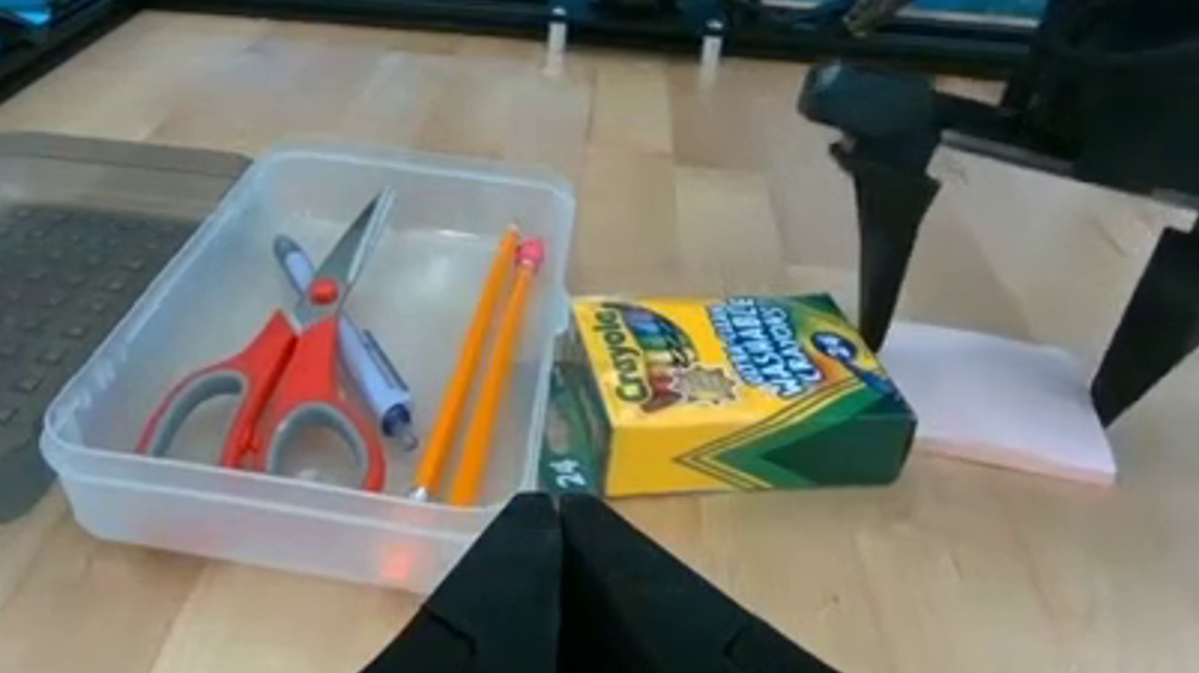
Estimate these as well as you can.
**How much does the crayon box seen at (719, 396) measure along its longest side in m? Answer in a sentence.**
Based on the photo, the length of the crayon box seen at (719, 396) is estimated at 0.111 m.

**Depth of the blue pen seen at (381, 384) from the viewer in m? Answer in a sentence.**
Relative to the camera, the blue pen seen at (381, 384) sits at a depth of 0.315 m.

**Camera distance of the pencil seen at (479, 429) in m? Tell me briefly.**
The depth of the pencil seen at (479, 429) is 0.308 m.

